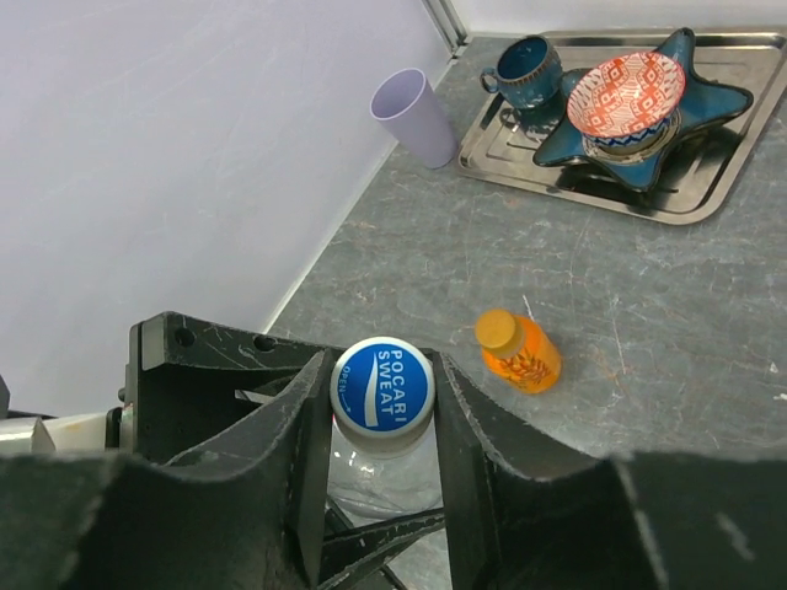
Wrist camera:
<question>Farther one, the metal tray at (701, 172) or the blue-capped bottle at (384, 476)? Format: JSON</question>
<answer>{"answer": "metal tray"}</answer>
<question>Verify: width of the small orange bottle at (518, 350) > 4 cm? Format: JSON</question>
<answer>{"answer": true}</answer>
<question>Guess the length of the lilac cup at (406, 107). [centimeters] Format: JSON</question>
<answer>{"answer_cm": 14.1}</answer>
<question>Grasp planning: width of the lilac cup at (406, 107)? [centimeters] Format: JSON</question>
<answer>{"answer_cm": 7.1}</answer>
